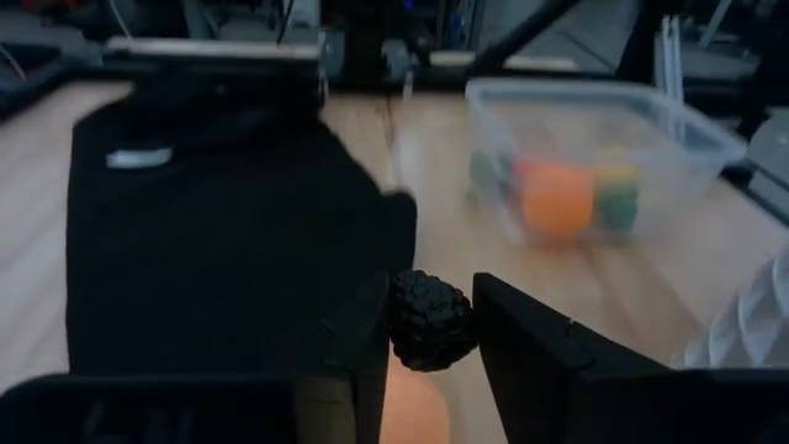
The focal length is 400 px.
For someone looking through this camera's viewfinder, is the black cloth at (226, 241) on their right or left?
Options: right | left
left
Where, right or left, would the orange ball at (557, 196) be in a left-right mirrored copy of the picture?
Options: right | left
left
